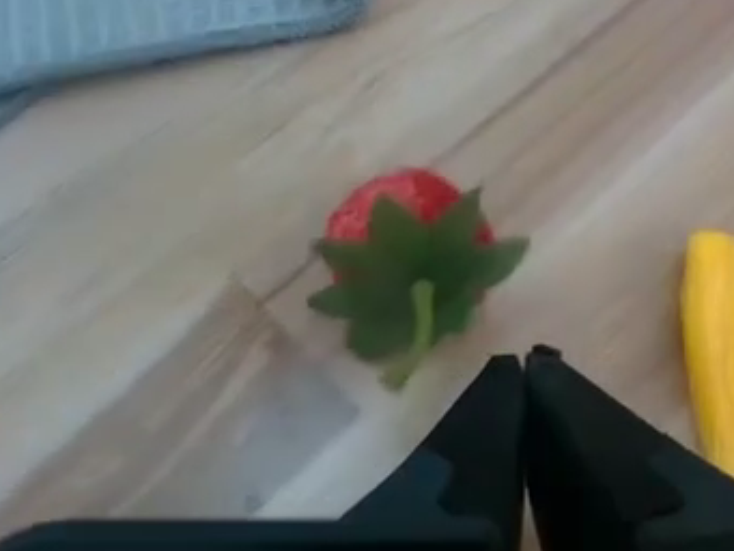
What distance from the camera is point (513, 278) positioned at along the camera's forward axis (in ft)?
0.48

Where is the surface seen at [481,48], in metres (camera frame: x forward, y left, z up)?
(0.176, -0.030, 0.059)

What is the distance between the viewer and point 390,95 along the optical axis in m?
0.17

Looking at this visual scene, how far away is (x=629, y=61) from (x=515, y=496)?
0.462ft

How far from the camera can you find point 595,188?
15.5 cm

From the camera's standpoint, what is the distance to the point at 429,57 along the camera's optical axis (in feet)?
0.58

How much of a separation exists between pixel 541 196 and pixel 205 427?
86mm

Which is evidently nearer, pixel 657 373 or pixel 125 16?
pixel 657 373

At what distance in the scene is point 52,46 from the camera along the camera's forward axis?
7.02 inches

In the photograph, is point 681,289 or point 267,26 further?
point 267,26

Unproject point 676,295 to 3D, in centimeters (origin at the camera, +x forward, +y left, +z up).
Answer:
(14.2, -6.6, -0.4)

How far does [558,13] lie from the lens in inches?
7.08

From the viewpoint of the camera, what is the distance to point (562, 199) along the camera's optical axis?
0.508 feet

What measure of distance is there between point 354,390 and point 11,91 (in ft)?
0.37

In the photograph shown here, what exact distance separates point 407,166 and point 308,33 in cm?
4.7

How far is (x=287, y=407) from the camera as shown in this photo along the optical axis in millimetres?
140

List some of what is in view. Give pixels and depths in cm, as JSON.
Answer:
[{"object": "red strawberry", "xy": [414, 255], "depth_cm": 11.9}, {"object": "yellow banana", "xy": [726, 351], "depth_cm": 12.5}]

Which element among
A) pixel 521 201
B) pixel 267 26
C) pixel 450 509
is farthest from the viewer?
pixel 267 26
